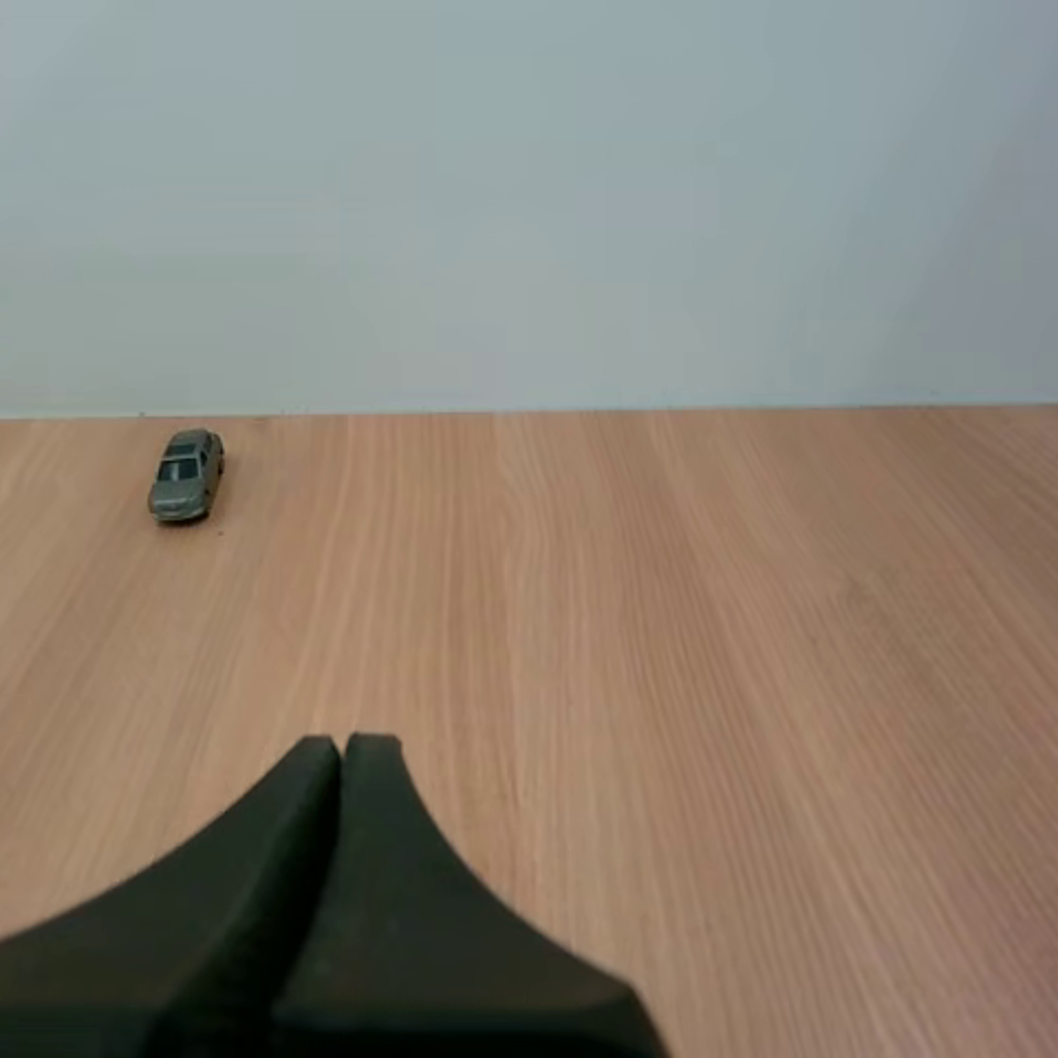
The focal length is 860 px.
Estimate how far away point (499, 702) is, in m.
0.302
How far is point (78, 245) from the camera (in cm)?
43.8
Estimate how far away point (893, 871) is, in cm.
24.4
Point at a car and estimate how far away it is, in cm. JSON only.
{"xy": [195, 461], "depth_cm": 40.8}
